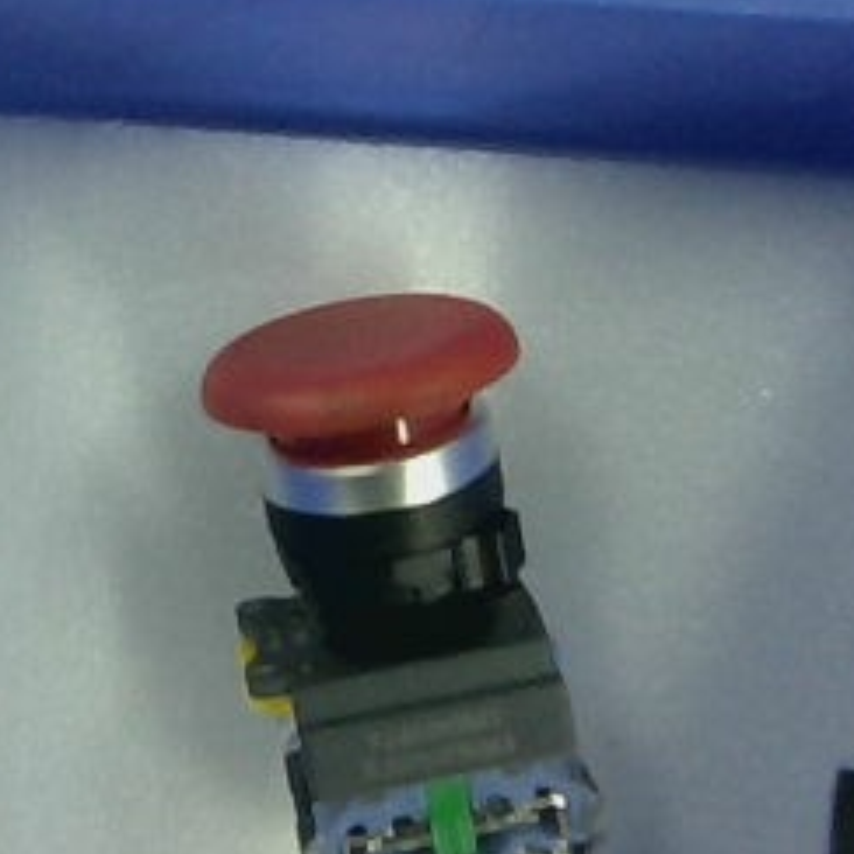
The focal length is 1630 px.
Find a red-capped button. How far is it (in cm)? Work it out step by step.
Pixel: (369, 379)
Opposite edges: (203, 392), (513, 366)
Span in pixels = sqrt((513 - 203)^2 + (392 - 366)^2) = 311 px
Actual span: about 3.8 cm
Depth = focal length * actual span / span in pixels = 1630 * 3.8 / 311 = 19.9 cm
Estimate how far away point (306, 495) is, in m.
0.195
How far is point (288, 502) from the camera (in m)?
0.197
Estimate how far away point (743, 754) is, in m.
0.235
